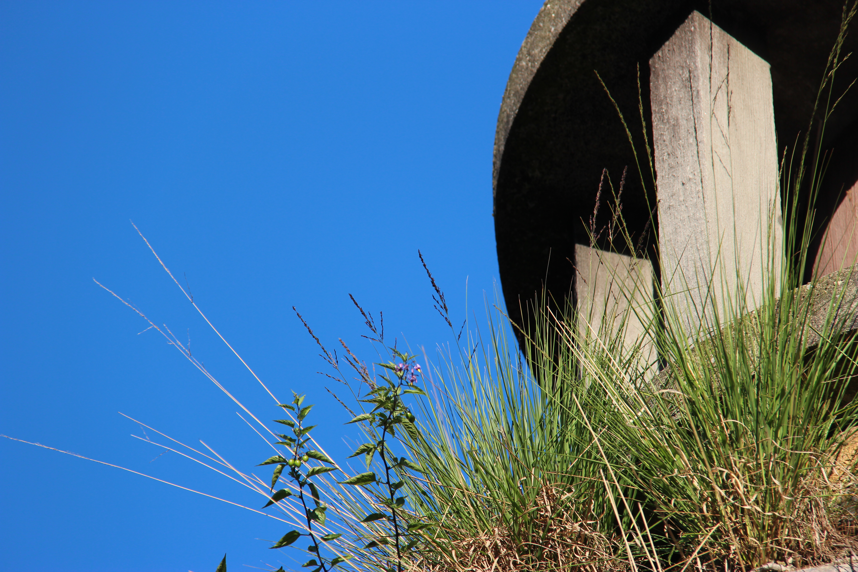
Query: width of the concrete block near (714, 171)?
Result: Around 6.0 inches, I'd say.
